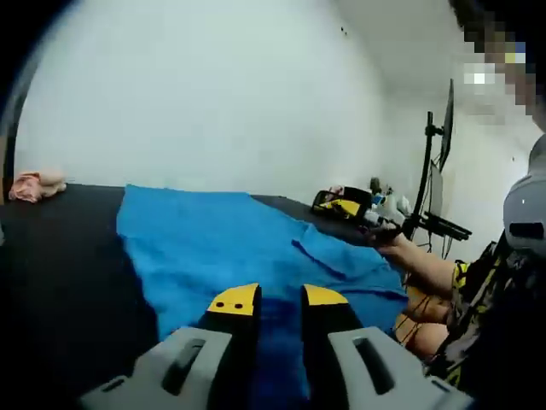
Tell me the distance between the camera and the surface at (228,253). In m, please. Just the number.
0.251
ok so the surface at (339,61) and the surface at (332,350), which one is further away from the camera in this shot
surface at (339,61)
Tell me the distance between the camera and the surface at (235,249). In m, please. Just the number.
0.270
